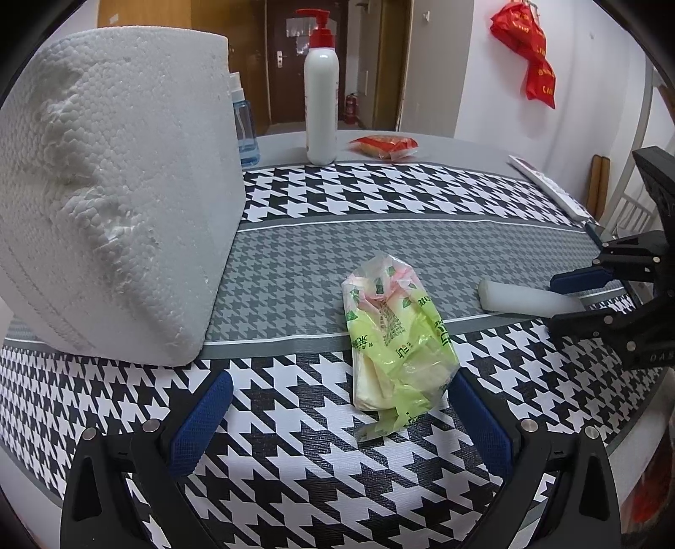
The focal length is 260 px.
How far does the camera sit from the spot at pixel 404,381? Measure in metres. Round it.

~0.10m.

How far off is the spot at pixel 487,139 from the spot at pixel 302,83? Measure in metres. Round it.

~2.83m.

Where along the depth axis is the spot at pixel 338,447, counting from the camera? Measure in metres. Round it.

~0.10m.

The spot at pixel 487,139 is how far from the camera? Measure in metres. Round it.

~1.05m.

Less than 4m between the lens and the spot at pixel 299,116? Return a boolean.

True

